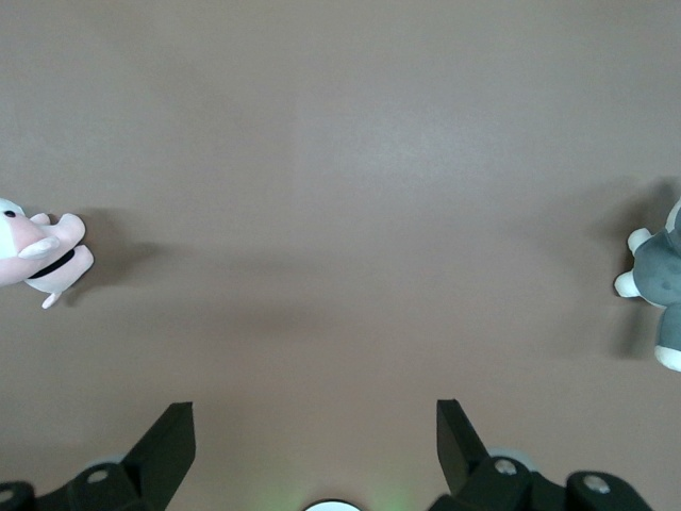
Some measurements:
estimated 3D distance, point (439, 286) to point (585, 226) - 0.248 meters
true distance point (316, 52) to point (626, 154) - 0.498 meters
point (585, 226) observed depth - 0.646 meters
point (461, 244) camera depth - 0.651 meters
measured depth of point (350, 431) - 0.699 meters
